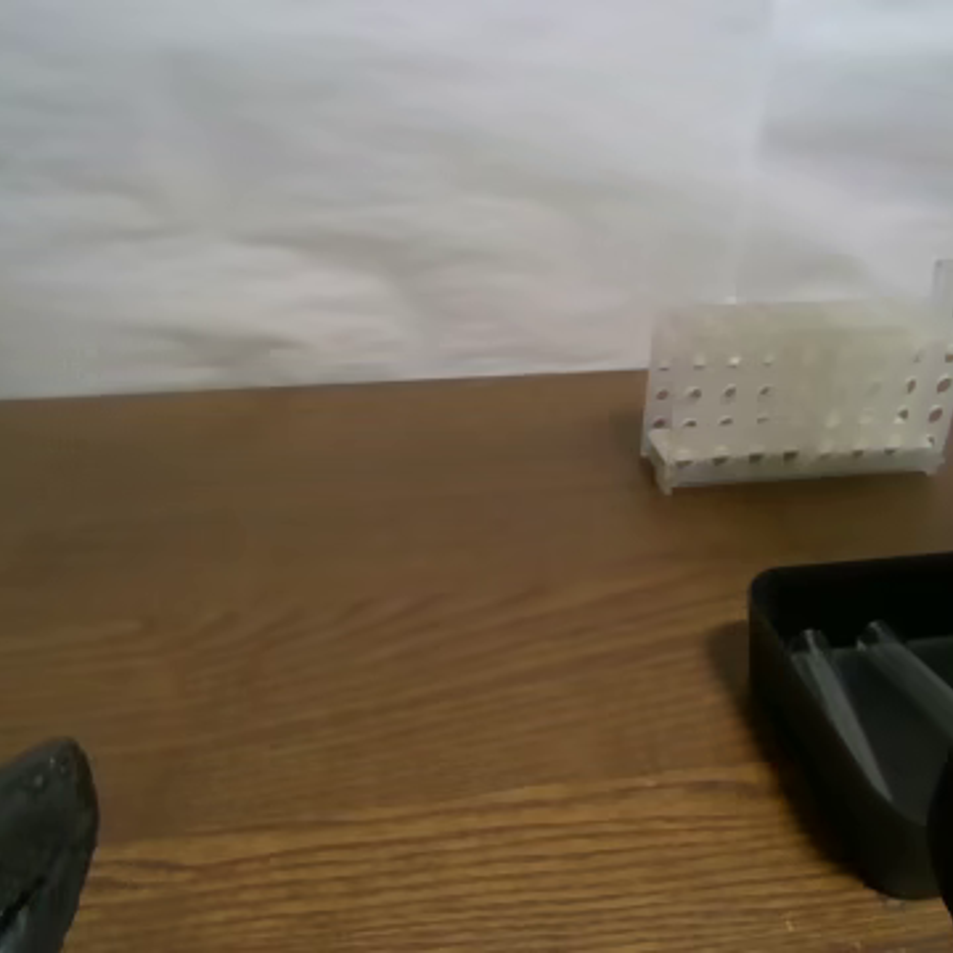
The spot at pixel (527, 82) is 0.203 meters above the work surface.
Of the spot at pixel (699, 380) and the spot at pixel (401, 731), the spot at pixel (699, 380) is higher.
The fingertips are 0.174 meters off the work surface.
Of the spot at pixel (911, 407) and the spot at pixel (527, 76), the spot at pixel (911, 407) is lower.
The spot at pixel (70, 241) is 0.109 meters above the work surface.
